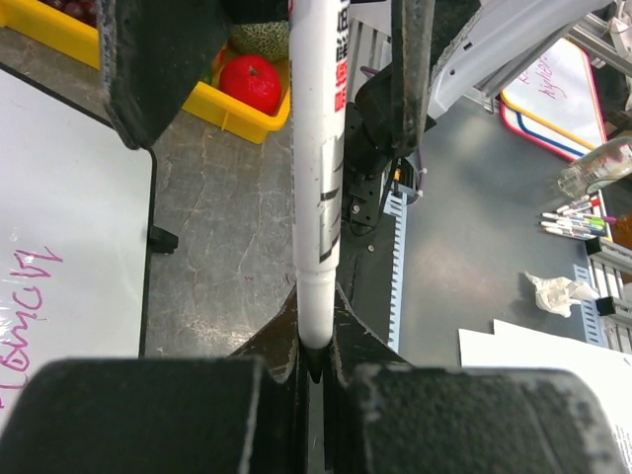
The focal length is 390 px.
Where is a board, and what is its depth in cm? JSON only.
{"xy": [77, 192], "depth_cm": 32.1}
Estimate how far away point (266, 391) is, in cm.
3.8
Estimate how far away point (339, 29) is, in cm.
6.5
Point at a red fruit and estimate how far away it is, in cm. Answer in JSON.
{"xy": [249, 79], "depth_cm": 44.2}
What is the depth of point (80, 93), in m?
0.427
